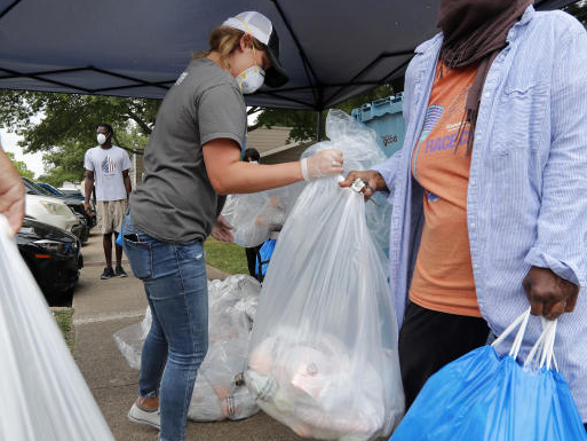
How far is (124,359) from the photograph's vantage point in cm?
359

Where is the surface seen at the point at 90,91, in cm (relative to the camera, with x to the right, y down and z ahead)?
(-198, -126, 539)

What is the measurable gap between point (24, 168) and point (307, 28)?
132 ft

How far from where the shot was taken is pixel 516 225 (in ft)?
4.98

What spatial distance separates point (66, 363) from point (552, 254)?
114 centimetres

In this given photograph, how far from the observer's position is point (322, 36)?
15.2 ft

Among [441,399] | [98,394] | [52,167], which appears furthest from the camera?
[52,167]

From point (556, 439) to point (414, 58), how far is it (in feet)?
4.00

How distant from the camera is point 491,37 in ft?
5.38

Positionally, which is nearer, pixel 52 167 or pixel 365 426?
pixel 365 426

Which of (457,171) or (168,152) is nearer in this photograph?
(457,171)

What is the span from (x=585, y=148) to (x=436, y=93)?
49cm

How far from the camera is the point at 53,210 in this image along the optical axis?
6550 mm

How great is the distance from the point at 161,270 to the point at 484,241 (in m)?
1.09

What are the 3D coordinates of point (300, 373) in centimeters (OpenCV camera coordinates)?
(2, 51, 186)

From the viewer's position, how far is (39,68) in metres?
4.81

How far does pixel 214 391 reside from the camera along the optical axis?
108 inches

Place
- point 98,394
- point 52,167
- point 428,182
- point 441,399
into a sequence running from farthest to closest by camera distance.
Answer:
point 52,167 > point 98,394 > point 428,182 > point 441,399

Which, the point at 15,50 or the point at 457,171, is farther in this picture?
the point at 15,50

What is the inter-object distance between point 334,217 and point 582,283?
2.80 feet

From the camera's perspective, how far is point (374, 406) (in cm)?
182

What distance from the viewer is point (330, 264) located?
2.02m

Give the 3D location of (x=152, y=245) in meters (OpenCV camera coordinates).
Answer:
(-0.52, 0.09, 2.01)
